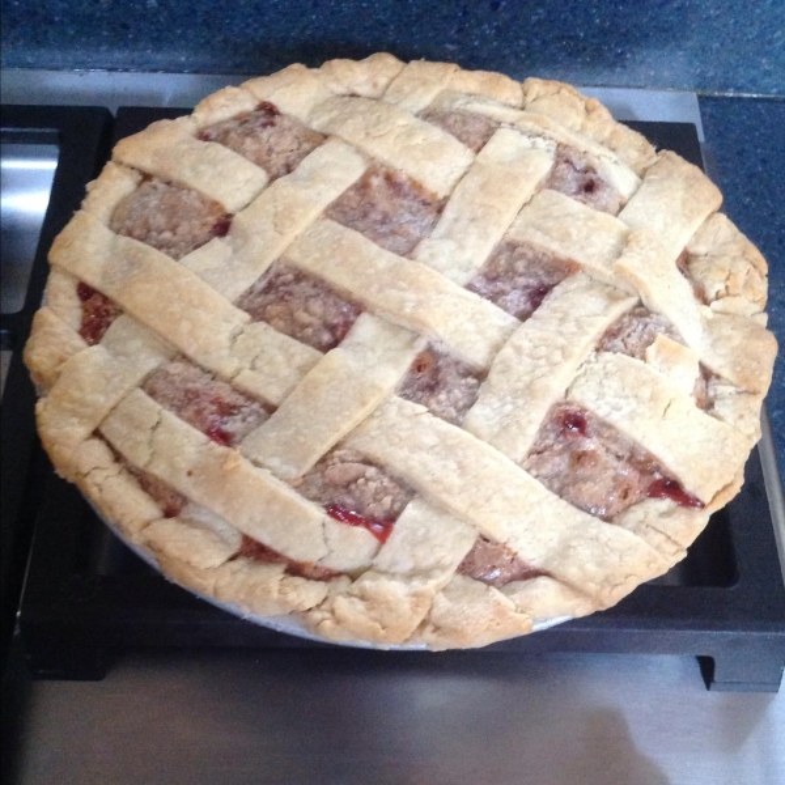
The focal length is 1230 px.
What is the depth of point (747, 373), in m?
0.42
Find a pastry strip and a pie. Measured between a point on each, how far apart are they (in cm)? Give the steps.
Pastry strip: at (505, 500), depth ≈ 38.8 cm
Pie: at (403, 352), depth ≈ 41.0 cm
Gap across the image ≈ 5.7 cm
Depth gap = 41.0 − 38.8 = 2.2 cm
Distance = √(gap across the image² + depth gap²) = √(5.7² + 2.2²) = 6.1 cm
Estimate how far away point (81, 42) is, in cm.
53.3
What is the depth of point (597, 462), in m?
0.40
